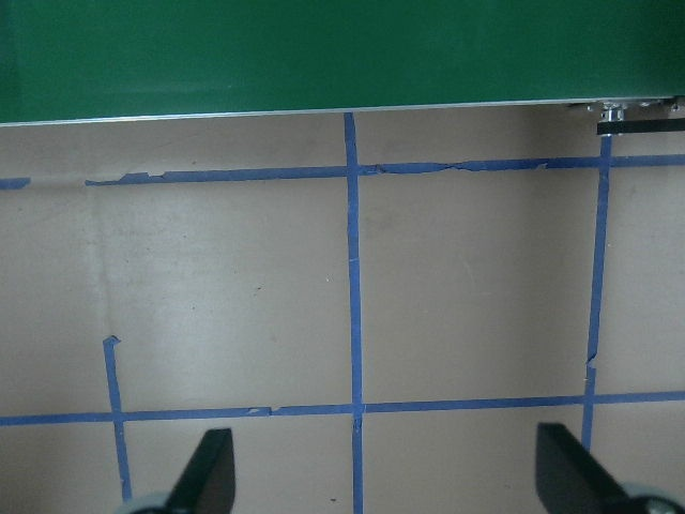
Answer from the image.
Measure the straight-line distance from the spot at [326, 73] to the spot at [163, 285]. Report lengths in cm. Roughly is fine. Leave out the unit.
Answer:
26
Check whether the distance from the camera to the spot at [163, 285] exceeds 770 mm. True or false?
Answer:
False.
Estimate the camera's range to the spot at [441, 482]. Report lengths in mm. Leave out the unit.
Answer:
530
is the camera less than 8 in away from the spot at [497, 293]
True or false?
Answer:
False.
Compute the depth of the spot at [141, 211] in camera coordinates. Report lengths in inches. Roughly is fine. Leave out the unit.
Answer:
19
